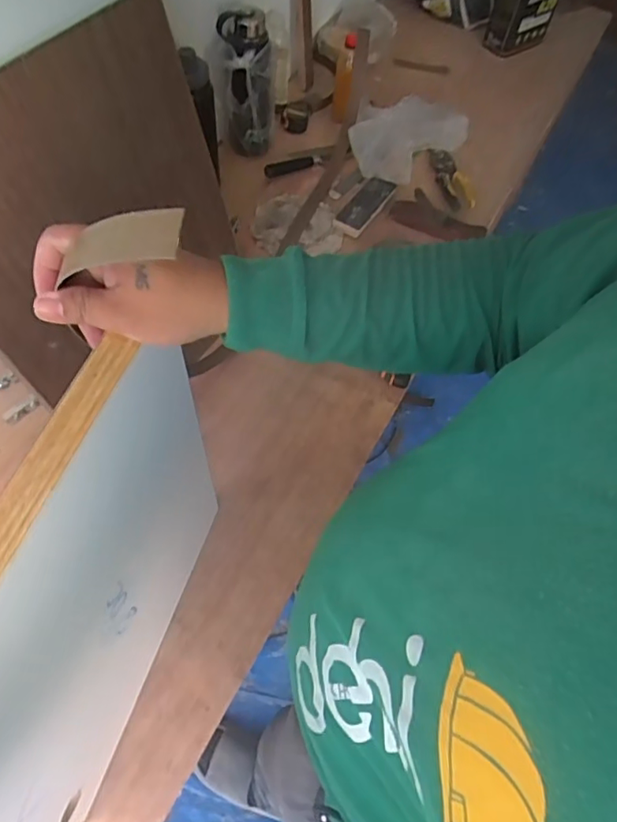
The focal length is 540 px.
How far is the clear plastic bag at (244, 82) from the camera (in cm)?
106.8
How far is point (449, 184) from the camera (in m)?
1.14
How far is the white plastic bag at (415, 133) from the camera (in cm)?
118.0
